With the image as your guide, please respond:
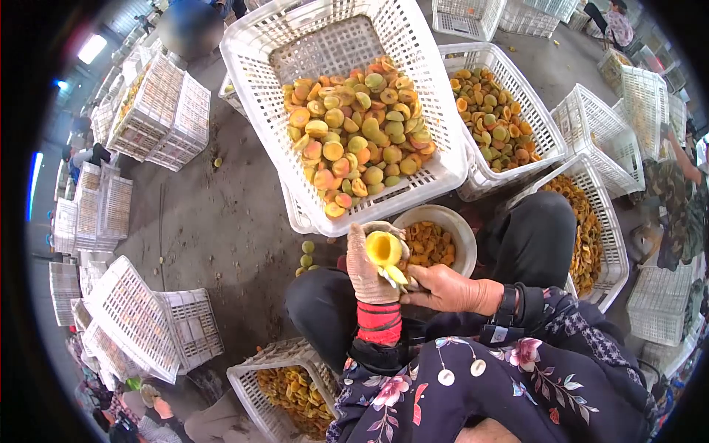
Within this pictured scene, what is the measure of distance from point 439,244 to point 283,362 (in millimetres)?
623

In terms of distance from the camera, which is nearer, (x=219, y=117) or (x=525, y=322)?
(x=525, y=322)

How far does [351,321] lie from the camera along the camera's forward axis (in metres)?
0.338

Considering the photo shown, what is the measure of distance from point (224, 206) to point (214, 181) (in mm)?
167

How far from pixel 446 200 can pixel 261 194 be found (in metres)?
0.755

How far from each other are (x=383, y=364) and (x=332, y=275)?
165 millimetres

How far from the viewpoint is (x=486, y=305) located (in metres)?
0.301

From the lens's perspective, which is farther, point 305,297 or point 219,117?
point 219,117

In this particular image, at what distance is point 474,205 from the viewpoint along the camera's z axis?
770 mm

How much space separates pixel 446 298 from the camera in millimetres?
316

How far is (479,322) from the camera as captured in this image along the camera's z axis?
41.1 centimetres

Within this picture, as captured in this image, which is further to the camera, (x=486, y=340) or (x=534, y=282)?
(x=534, y=282)

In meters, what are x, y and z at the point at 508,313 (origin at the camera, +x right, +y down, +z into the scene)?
(0.200, 0.127, 0.282)

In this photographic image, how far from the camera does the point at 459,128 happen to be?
16.02 inches

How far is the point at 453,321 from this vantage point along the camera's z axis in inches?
14.86

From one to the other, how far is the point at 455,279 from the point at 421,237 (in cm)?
44.7

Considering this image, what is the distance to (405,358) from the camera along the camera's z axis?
32.5cm

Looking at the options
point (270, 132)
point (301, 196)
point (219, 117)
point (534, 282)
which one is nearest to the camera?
point (534, 282)

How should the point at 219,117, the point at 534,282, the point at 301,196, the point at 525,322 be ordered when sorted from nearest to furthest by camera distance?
the point at 525,322 < the point at 534,282 < the point at 301,196 < the point at 219,117

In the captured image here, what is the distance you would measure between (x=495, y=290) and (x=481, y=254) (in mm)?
330

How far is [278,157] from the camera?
0.392 metres

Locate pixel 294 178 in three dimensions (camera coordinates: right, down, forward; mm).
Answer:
(-166, -103, 433)

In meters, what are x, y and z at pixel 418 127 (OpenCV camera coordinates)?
(0.105, -0.250, 0.514)
